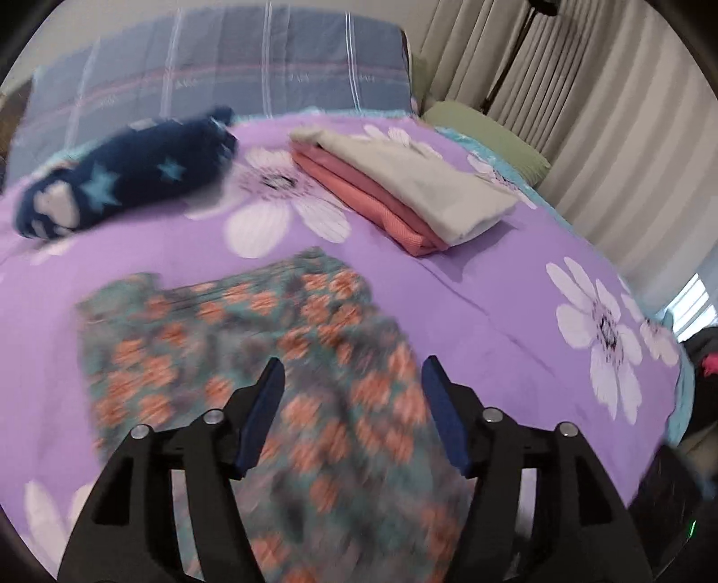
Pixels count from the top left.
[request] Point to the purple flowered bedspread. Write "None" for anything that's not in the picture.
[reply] [493, 287]
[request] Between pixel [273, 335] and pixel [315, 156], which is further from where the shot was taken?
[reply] pixel [315, 156]
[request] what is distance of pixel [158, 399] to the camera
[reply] 13 centimeters
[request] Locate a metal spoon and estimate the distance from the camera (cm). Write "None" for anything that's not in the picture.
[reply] None
